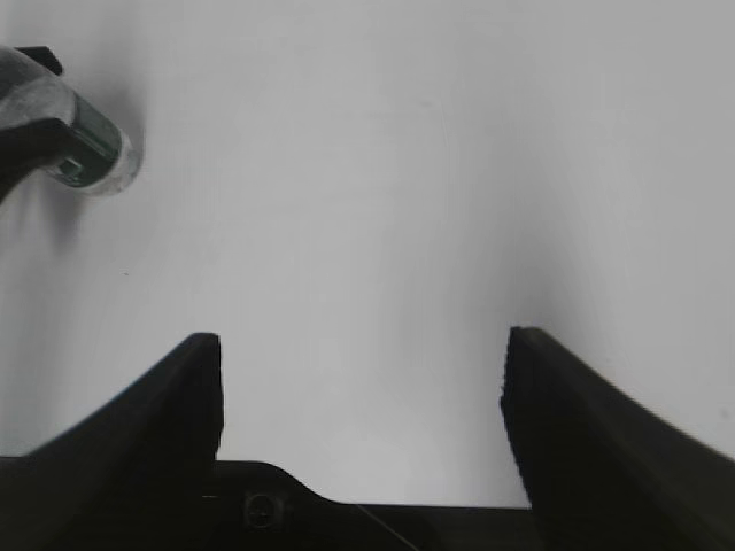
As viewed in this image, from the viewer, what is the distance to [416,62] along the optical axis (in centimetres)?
44.8

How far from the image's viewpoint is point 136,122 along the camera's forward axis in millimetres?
462

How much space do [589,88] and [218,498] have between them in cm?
39.7

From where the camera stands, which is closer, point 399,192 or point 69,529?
point 69,529

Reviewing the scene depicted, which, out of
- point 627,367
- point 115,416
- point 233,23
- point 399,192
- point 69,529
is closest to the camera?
point 69,529

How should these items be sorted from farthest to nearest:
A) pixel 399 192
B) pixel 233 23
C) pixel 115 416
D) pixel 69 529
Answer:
pixel 233 23 → pixel 399 192 → pixel 115 416 → pixel 69 529

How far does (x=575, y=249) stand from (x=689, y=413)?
4.97 inches

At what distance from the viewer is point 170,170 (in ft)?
1.47

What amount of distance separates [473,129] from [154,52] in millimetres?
274

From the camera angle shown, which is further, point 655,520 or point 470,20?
point 470,20

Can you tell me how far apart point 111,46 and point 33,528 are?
1.655 feet

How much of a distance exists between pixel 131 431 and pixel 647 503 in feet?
0.22

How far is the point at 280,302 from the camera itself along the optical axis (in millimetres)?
413

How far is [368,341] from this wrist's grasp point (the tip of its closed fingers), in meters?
0.28

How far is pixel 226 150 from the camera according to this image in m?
0.45

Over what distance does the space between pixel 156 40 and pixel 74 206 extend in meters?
0.15

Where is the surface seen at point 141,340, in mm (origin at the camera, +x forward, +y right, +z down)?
(418, -168, 63)

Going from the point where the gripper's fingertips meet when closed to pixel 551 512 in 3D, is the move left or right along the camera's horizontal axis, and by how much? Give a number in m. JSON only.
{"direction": "right", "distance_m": 0.033}

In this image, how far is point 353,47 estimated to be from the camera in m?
0.46

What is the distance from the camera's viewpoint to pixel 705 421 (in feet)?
1.19

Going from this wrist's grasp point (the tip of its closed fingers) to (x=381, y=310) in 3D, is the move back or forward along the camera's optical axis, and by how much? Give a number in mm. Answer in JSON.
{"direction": "forward", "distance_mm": 282}

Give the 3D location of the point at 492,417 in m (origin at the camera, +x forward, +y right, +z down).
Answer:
(0.378, 0.082, 0.109)

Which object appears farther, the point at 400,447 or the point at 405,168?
the point at 405,168

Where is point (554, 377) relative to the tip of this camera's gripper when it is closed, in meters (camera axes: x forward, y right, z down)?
(-0.026, 0.032, -0.005)

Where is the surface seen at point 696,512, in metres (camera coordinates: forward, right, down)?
(0.060, 0.035, 0.027)

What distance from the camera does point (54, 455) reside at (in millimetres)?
75

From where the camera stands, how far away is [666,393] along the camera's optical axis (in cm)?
36.9
